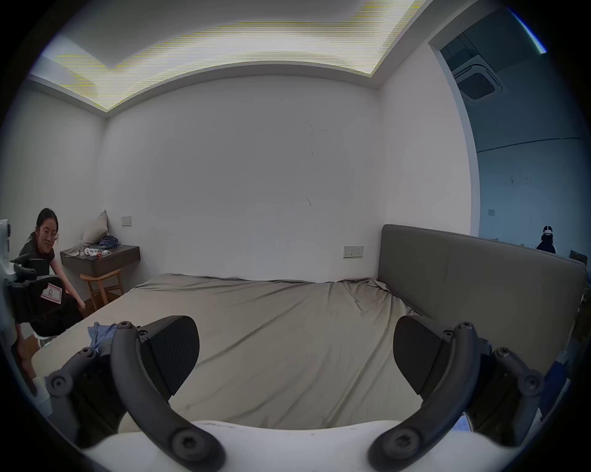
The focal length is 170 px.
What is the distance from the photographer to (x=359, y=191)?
1327 millimetres

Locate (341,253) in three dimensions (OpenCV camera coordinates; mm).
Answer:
(371, 142, 1385)

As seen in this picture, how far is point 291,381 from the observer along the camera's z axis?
1.508 ft

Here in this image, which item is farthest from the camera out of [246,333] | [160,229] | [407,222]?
[160,229]

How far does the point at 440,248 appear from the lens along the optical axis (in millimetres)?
703

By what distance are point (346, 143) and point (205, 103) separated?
1296 millimetres

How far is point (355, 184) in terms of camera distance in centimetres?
131.7

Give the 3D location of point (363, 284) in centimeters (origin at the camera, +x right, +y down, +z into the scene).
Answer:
(55.3, 38.9, 132.0)

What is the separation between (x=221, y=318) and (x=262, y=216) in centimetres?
78.6

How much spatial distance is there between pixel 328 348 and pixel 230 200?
3.864ft

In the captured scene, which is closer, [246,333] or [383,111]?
[246,333]

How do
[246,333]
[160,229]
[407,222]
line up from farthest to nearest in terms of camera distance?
[160,229]
[407,222]
[246,333]

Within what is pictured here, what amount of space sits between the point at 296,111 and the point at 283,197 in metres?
0.755

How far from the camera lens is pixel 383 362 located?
50.4 cm

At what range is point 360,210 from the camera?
1.347m

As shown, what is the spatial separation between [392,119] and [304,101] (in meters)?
0.760

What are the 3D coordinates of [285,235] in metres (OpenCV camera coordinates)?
(-0.076, -0.005, 1.341)

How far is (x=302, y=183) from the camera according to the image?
4.252 ft

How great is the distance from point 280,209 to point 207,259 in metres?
0.732

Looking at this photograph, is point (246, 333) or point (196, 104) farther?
point (196, 104)

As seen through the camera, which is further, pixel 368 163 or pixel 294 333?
pixel 368 163

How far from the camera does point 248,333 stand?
2.339 ft

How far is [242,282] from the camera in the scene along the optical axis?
131.6cm
